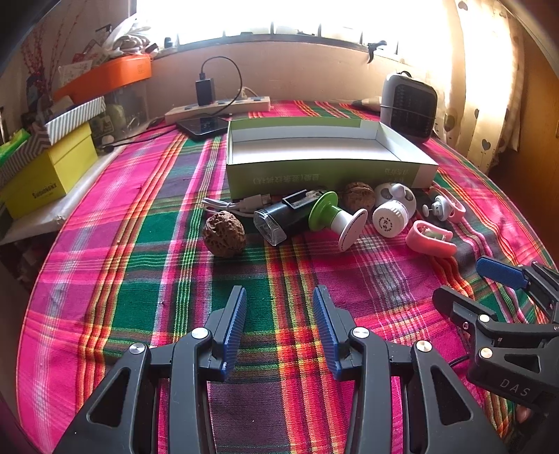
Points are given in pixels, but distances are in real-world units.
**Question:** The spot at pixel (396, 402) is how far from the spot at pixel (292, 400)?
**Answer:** about 5.9 centimeters

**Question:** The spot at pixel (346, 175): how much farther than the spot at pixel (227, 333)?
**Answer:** about 11.1 centimeters

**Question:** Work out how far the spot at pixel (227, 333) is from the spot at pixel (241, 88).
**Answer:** about 49.2 centimeters

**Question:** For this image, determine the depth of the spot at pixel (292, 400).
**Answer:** about 8.5 centimeters

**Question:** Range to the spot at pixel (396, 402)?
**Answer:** about 8.0 centimeters

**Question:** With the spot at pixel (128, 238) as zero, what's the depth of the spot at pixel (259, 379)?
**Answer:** about -6.7 centimeters

